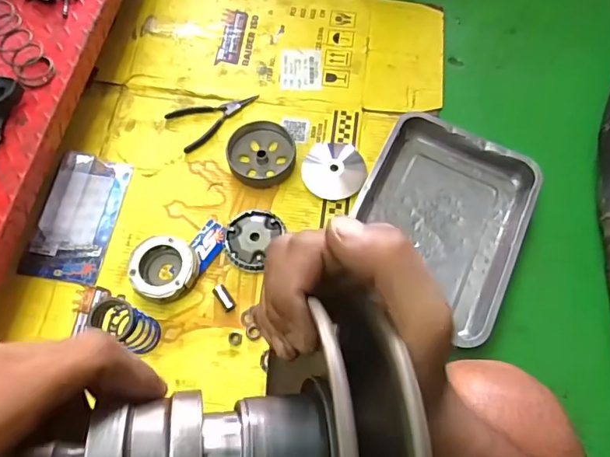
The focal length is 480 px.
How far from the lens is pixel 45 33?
0.808m

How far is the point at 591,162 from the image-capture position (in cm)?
85.1

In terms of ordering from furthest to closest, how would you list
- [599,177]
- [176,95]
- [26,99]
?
1. [176,95]
2. [599,177]
3. [26,99]

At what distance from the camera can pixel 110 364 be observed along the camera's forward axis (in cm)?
18.4

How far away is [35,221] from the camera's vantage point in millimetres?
742

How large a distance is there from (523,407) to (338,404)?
0.189 m

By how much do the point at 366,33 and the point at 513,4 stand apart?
385mm

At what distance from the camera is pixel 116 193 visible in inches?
33.23

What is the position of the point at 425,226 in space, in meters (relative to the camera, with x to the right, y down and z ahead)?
(0.207, -0.004, 0.819)

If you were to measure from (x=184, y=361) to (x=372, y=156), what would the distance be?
46.7 cm

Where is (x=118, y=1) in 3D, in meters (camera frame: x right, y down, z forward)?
(-0.340, -0.415, 0.879)

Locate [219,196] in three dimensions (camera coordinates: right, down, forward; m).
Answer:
(-0.149, -0.056, 0.834)

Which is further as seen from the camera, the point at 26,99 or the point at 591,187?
the point at 591,187

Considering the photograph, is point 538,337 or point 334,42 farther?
point 334,42

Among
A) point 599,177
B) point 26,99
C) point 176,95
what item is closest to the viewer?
point 26,99

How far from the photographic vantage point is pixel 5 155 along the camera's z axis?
712 mm

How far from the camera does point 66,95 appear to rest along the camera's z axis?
773 millimetres

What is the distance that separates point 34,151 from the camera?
28.27 inches

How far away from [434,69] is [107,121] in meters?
0.637

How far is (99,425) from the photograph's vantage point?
0.182 meters

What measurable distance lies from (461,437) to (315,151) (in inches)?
27.63

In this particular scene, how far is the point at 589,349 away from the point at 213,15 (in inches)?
37.20
